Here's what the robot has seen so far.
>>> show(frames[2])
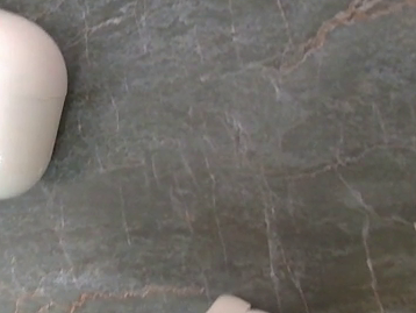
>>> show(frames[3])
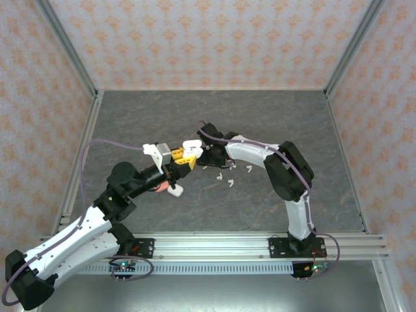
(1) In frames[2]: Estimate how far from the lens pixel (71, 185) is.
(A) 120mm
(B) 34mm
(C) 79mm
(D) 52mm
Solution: A
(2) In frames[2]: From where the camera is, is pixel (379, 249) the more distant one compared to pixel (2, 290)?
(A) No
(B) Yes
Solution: A
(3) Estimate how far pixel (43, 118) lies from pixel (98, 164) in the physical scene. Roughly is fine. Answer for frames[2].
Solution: 18mm
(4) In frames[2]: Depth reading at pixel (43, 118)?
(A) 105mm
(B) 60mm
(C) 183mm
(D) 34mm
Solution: A
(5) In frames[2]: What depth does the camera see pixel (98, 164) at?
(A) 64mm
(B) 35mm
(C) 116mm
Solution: C
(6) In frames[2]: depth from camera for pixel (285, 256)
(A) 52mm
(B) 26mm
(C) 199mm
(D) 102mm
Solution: D
